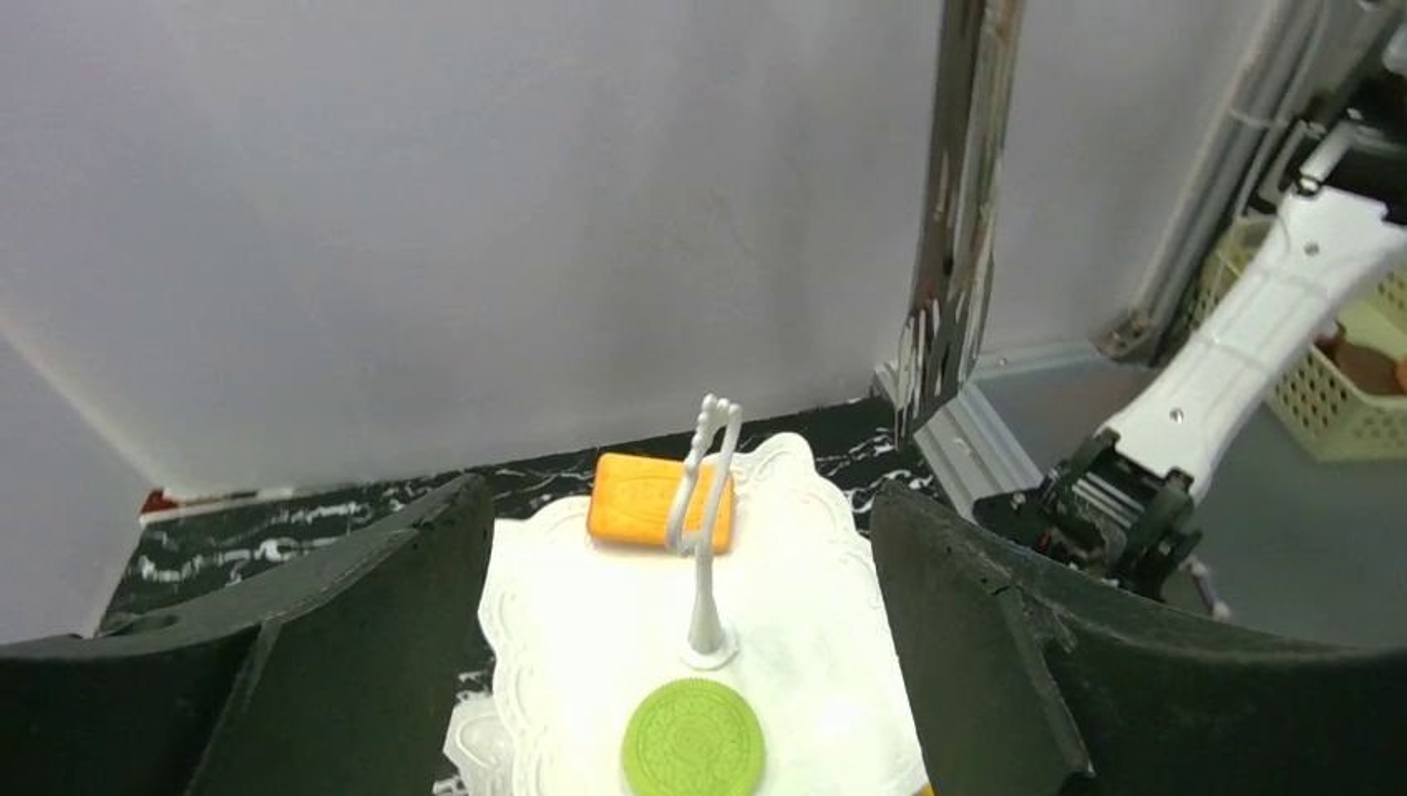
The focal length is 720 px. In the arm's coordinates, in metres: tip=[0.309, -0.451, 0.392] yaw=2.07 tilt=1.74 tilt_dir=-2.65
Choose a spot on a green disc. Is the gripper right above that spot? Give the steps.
Green disc: pixel (691, 730)
Spot straight below the gripper: (695, 736)
Gap right in the picture ≈ -0.001 m
Gap up in the picture ≈ 0.002 m
Picture right, in the arm's axes = (cos(yaw), sin(yaw)) = (cos(2.07), sin(2.07)) = (-0.479, 0.878)
Picture up, in the arm's axes = (-sin(yaw), cos(yaw)) = (-0.878, -0.479)
Move = gap right × picture right + gap up × picture up = -0.001 × (-0.479, 0.878) + 0.002 × (-0.878, -0.479) = (-0.001, -0.002) m
Target = tip + move = (0.309, -0.451) + (-0.001, -0.002) = (0.308, -0.453) m
Length of the move = √((-0.001)² + (-0.002)²) = 0.002 m
Lined up (within 0.02 m)? 0.002 < 0.02, so yes
